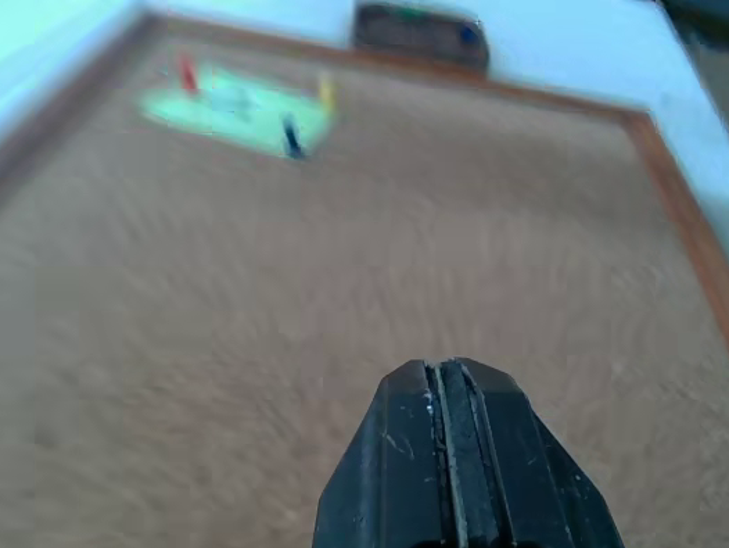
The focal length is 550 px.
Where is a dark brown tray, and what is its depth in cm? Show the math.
Location: (416, 24)
Edge pixels: (354, 21), (487, 48)
Size in the image = sqrt((487 - 354)^2 + (48 - 21)^2) = 136 px
True size: about 9.5 cm
Distance from the camera = focal length * true size / size in the image = 550 * 9.5 / 136 = 38.4 cm
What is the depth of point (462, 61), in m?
0.361
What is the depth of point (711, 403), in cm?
19.3
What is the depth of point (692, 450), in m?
0.177
